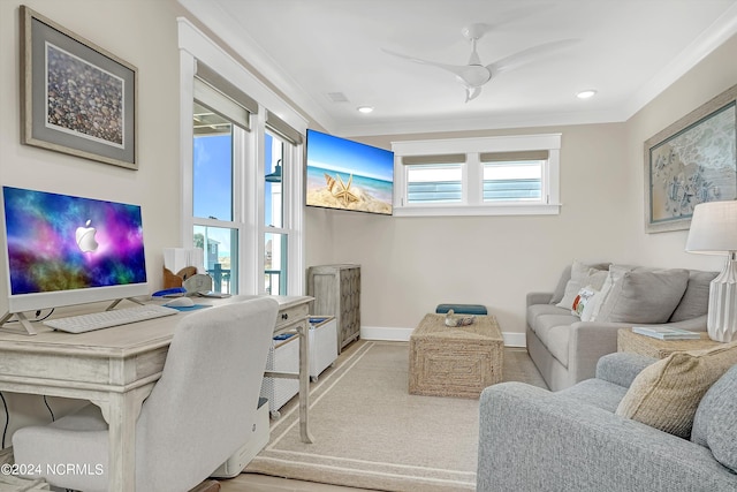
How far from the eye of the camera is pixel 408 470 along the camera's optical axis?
2080 mm

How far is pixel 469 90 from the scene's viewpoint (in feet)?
10.3

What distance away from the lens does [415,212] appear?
509cm

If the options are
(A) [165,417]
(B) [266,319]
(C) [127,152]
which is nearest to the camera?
(A) [165,417]

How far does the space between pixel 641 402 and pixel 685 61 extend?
3.22 m

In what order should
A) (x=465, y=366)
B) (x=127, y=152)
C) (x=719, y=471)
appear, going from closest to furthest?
(x=719, y=471), (x=127, y=152), (x=465, y=366)

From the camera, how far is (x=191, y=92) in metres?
2.52

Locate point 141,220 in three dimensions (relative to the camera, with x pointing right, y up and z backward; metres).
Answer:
(-0.99, 0.11, -1.89)

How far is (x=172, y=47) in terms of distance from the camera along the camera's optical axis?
237 cm

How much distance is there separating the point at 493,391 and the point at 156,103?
2.11 metres

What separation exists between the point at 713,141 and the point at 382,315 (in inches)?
137

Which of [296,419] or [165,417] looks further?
[296,419]

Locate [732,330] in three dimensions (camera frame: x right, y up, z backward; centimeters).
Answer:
(180, -41, -214)

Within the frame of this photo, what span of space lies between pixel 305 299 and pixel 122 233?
36.8 inches

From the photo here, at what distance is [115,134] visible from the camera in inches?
78.1

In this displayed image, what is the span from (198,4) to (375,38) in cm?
116

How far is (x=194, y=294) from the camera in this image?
221 cm

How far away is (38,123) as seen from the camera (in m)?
1.62

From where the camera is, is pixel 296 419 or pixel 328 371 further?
pixel 328 371

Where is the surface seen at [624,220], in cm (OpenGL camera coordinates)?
(272, 27, -461)

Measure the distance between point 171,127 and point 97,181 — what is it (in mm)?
596

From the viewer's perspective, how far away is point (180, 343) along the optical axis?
1185mm

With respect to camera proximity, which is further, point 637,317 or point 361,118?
point 361,118
